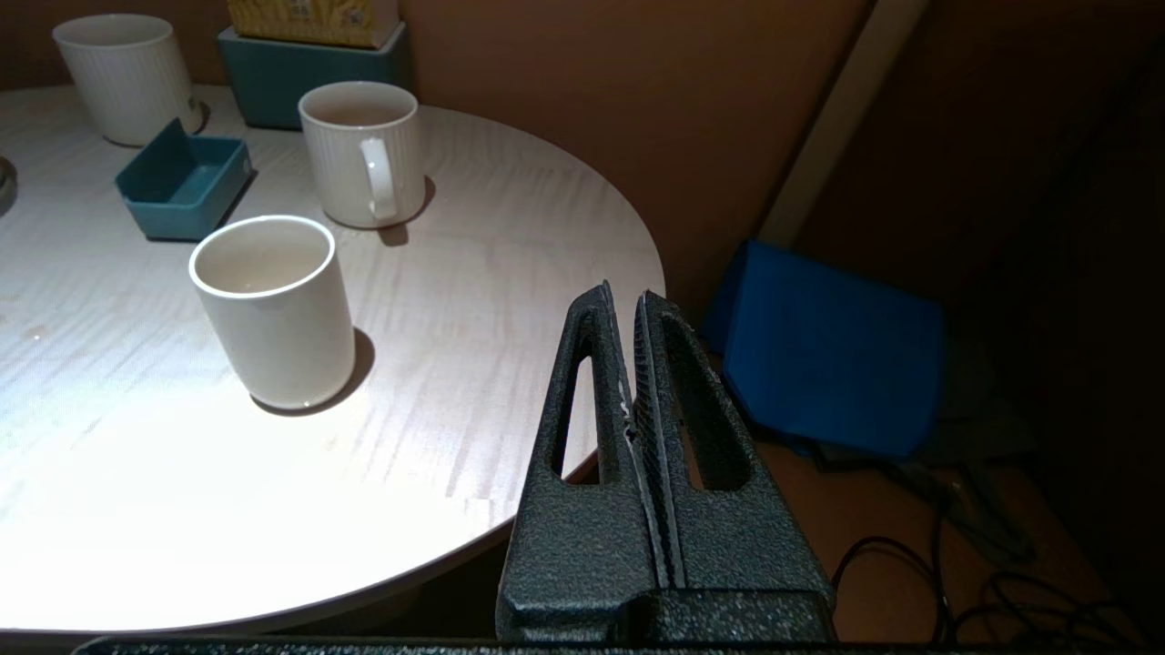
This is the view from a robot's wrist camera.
> How far back from the lens is the smooth cup, in cm? Number only.
30.2
> How big is the smooth cup along its longest side, in cm? Number only.
11.7
